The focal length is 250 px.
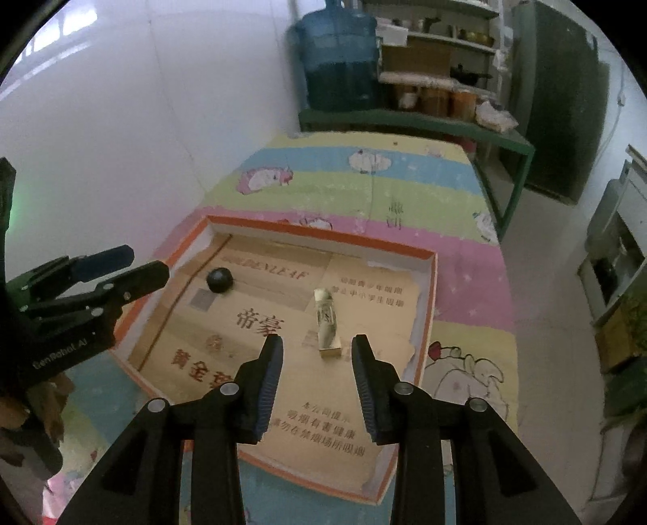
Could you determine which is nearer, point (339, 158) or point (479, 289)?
point (479, 289)

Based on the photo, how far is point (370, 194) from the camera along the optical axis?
360mm

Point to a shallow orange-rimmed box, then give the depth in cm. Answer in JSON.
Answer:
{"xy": [432, 291], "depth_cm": 20.6}

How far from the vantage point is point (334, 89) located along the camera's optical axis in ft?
2.149

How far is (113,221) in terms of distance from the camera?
0.264 meters

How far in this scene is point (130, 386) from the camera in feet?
0.646

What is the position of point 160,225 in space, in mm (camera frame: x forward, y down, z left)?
(353, -85, 267)

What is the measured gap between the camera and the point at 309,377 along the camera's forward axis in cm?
19.7

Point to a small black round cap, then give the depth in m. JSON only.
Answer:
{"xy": [219, 280], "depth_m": 0.255}

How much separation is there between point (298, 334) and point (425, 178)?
0.345 metres

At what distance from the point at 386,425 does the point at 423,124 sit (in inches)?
32.10

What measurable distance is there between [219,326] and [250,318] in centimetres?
3.4

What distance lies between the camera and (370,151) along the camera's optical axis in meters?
0.472

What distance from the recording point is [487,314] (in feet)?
0.699

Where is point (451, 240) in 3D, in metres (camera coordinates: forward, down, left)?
(0.283, -0.046, -0.168)

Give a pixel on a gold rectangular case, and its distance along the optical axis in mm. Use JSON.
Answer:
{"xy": [328, 323], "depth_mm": 206}

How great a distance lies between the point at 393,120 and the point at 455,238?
572mm

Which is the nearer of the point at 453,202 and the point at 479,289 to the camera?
the point at 479,289

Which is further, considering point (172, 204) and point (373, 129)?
point (373, 129)

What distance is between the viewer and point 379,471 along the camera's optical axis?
137 millimetres
